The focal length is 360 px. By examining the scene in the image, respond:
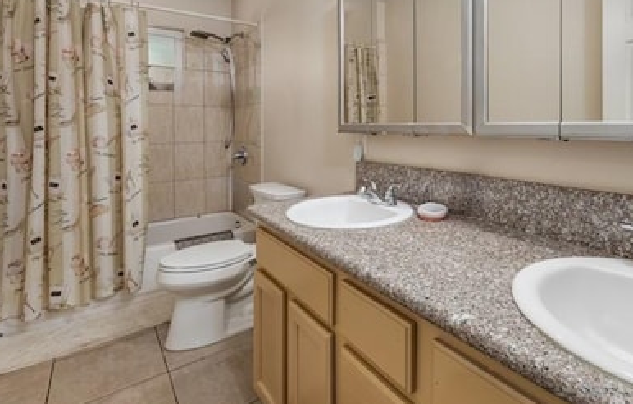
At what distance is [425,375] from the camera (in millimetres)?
715

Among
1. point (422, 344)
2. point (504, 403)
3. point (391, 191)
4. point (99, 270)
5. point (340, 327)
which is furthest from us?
point (99, 270)

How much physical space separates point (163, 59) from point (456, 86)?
2560 mm

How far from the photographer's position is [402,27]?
4.35 ft

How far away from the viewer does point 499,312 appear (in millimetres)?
588

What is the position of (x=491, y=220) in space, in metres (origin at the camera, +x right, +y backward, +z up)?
(0.55, -1.09, -0.05)

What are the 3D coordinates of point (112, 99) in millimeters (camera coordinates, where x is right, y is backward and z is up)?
(-1175, -2187, 625)

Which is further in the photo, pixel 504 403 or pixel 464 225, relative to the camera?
pixel 464 225

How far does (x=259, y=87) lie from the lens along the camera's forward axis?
103 inches

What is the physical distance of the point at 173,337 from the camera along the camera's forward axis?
1991 mm

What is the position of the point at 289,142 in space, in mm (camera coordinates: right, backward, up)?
(-151, -2289, 401)

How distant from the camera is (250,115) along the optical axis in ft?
9.32

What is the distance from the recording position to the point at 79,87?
210 centimetres

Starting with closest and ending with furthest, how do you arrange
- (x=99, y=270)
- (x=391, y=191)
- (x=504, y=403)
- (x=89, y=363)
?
1. (x=504, y=403)
2. (x=391, y=191)
3. (x=89, y=363)
4. (x=99, y=270)

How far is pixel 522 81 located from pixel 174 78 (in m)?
2.74

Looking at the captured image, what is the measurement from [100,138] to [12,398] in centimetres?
125

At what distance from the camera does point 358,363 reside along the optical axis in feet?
2.95

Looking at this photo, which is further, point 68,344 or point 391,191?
point 68,344

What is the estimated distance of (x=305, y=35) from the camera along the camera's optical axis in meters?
1.99

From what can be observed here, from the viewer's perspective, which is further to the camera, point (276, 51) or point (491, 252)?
point (276, 51)

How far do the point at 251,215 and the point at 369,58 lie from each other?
0.83 m

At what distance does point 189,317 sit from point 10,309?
3.05 ft

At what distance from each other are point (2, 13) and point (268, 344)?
7.01 ft
